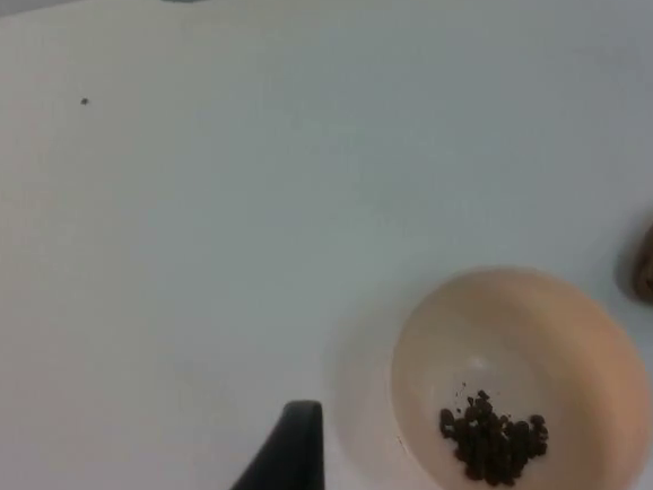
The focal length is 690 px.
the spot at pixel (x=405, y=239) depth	19.3 inches.
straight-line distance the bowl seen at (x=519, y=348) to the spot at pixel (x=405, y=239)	4.3 inches.
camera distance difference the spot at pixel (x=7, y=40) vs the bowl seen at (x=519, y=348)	4.2 inches.
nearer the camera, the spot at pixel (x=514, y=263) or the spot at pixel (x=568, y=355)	The spot at pixel (x=568, y=355).
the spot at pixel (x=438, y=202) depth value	20.0 inches.
